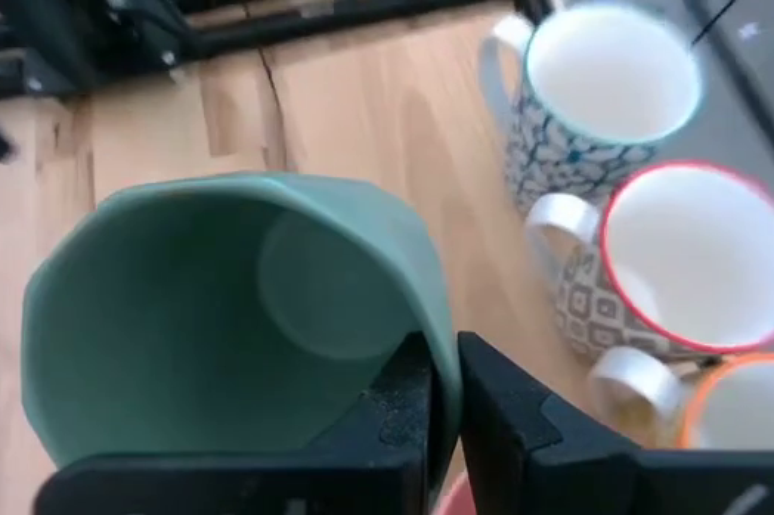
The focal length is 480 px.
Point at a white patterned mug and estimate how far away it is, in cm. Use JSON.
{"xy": [686, 288], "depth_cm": 19.3}
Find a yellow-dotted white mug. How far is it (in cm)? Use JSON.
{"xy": [770, 403], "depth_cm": 18.5}
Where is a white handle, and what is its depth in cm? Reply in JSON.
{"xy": [560, 211], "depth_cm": 21.6}
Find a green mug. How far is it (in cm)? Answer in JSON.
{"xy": [229, 297], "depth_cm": 15.2}
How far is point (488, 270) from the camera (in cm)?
30.2
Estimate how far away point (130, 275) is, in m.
0.113
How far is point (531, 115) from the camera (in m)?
0.233
